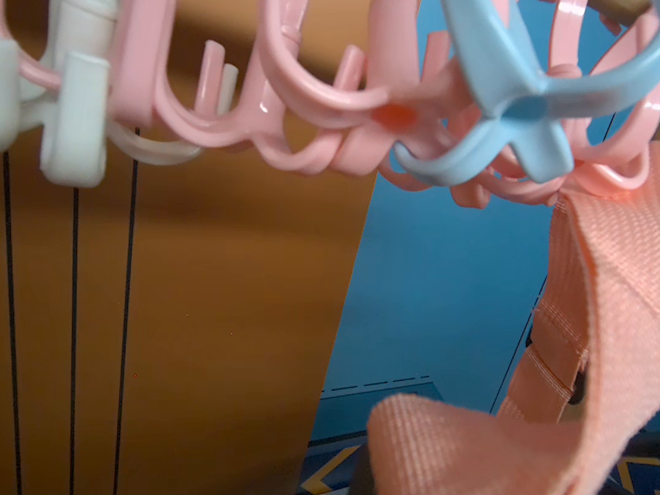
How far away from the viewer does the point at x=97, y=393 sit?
40.0 centimetres.
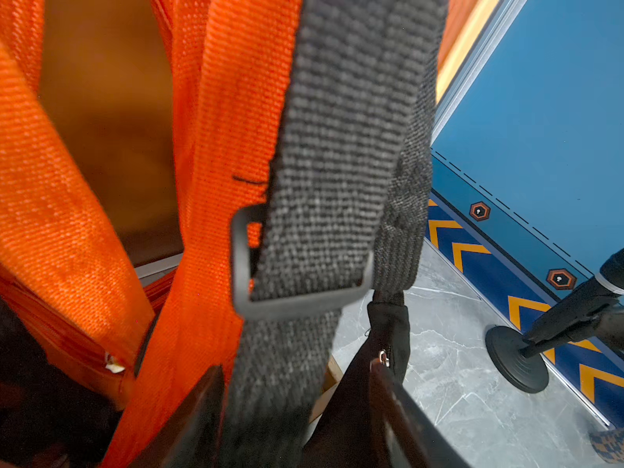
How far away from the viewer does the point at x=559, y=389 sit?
53.3 centimetres.
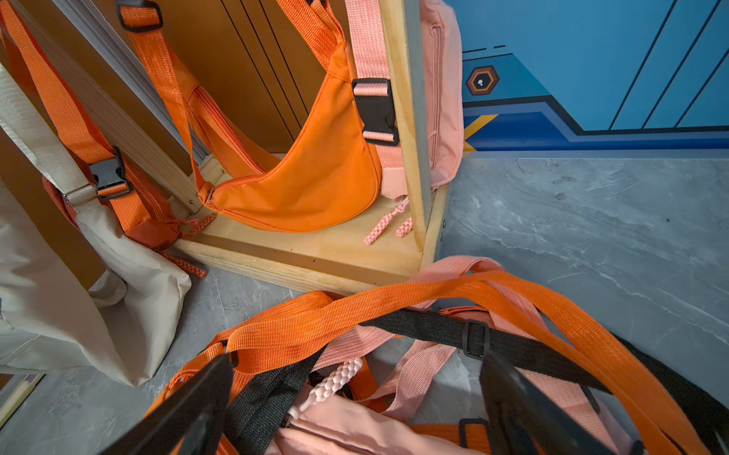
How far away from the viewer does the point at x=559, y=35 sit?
33.5 centimetres.
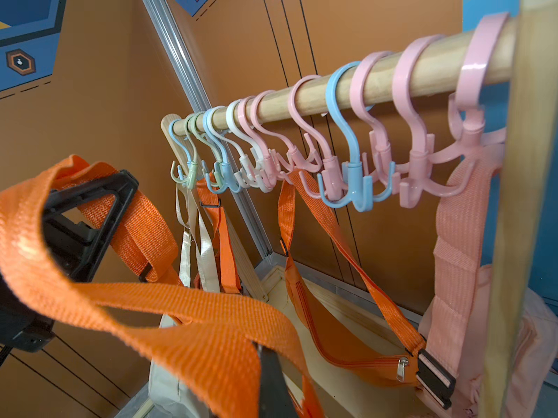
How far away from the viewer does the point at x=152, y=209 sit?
17.1 centimetres.
